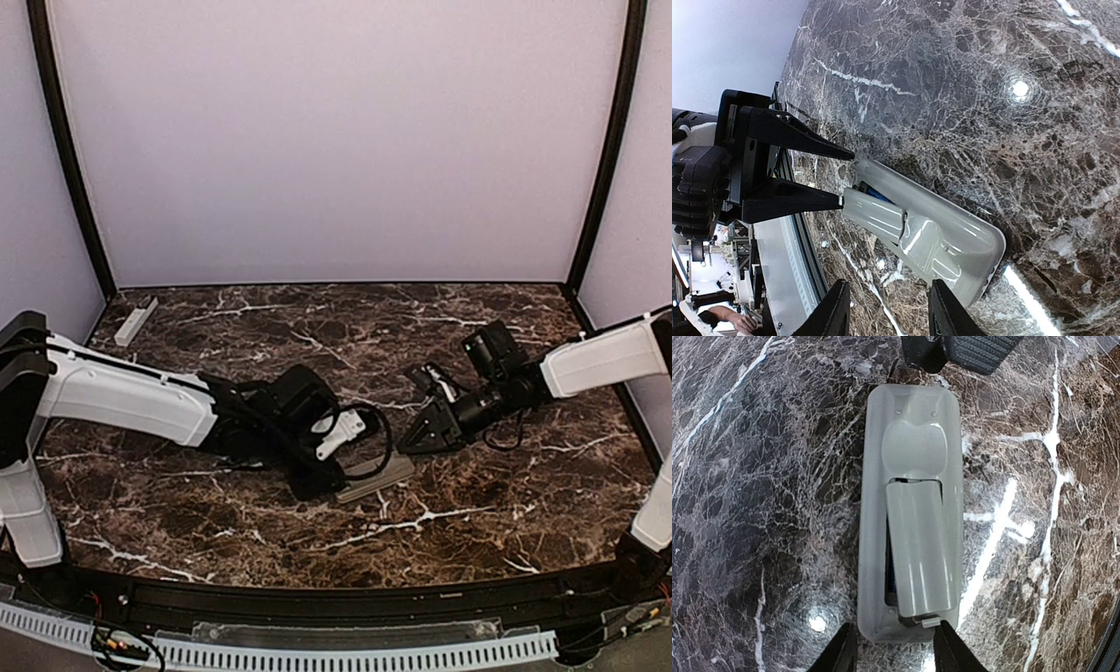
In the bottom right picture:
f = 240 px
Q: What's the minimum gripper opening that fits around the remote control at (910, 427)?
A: 4.7 cm.
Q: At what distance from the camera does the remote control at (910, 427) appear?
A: 10.7 cm.
